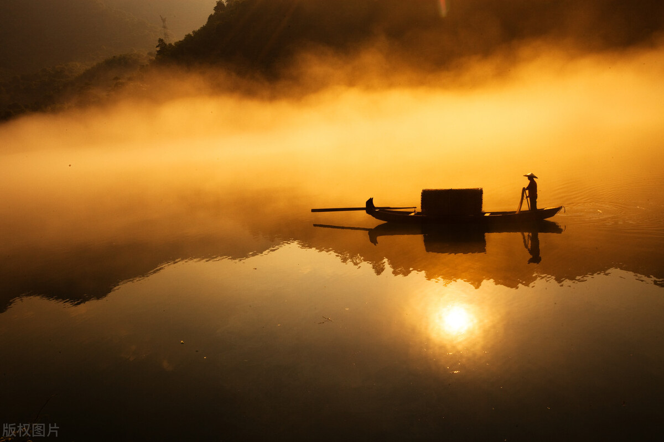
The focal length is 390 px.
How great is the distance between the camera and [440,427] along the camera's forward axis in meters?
6.89

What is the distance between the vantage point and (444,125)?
218 feet

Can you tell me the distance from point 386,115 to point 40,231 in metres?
64.3

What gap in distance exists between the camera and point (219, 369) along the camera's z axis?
8922mm

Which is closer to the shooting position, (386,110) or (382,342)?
(382,342)

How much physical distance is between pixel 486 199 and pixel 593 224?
6542 millimetres

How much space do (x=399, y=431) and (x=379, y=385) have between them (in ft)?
3.78

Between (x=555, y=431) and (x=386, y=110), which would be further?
(x=386, y=110)

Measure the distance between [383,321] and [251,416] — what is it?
4239 millimetres

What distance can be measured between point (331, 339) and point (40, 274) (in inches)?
536

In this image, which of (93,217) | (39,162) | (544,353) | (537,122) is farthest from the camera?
(39,162)

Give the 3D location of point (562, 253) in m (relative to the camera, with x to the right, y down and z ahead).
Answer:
(8.41, 1.18, 14.17)

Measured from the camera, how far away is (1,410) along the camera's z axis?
8195 millimetres

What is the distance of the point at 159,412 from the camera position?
7797 millimetres

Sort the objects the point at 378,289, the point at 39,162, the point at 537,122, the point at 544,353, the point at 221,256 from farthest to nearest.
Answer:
the point at 39,162
the point at 537,122
the point at 221,256
the point at 378,289
the point at 544,353

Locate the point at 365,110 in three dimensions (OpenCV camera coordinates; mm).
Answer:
(6784, -22371, 78750)

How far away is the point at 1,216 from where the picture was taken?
93.6 ft

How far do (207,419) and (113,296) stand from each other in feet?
26.1

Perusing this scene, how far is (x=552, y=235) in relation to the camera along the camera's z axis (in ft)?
53.3

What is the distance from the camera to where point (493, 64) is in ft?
247

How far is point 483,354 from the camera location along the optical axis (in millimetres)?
8602

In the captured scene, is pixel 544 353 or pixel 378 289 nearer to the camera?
pixel 544 353

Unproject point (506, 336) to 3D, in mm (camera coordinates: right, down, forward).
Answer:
(4142, 2746, 9250)
